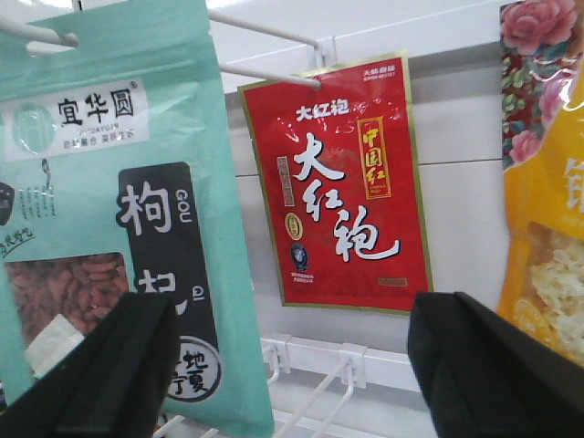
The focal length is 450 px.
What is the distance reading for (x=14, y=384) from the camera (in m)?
0.214

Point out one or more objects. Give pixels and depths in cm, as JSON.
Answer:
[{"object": "mint-green plastic pouch", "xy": [82, 191], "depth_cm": 18.7}]

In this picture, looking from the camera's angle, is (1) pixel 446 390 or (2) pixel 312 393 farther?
(2) pixel 312 393

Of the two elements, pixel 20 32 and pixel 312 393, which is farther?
pixel 312 393

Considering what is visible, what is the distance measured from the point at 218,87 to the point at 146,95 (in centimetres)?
3.0

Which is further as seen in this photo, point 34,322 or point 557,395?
point 34,322

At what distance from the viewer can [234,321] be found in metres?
0.190

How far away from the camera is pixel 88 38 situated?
0.178 metres

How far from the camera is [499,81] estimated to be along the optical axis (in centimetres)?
35.0

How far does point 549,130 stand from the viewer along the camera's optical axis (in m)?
0.304

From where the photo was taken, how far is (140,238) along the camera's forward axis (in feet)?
0.610

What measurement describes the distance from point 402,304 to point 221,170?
0.843 ft

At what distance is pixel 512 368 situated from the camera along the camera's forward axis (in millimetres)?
80

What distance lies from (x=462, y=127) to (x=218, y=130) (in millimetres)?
259

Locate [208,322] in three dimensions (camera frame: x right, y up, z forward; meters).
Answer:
(-0.035, -0.050, 0.189)

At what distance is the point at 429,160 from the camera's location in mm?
389

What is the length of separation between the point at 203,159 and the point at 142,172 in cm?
2.6

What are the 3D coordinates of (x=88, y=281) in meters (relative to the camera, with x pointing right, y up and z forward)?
(-0.086, -0.033, 0.192)
